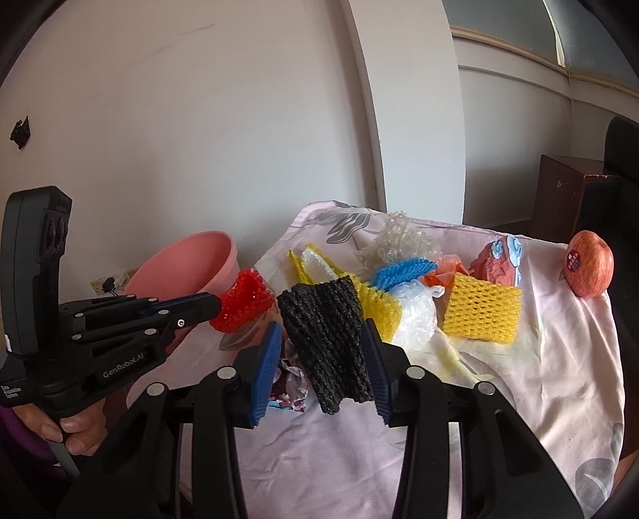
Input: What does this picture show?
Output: A gripper reaches over a cloth-covered surface scattered with colorful foam nets, wrappers and a round reddish fruit, while another hand-held gripper works beside a pink bin.
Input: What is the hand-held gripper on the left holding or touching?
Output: It is at a red mesh-like foam net, next to the pink bin.
Input: Tell me if the pink tablecloth at (360,459) is farther away than the red wrapper at (498,263). Return JSON.
Output: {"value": false}
Input: Depth of the pink bin at (188,263) from the viewer in inches? Return JSON.
Output: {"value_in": 17.6}
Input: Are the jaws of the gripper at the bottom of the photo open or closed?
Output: The jaws are open.
Input: the point at (323,411) or the point at (178,196) nearer to camera
Return JSON.
Output: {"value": "point at (323,411)"}
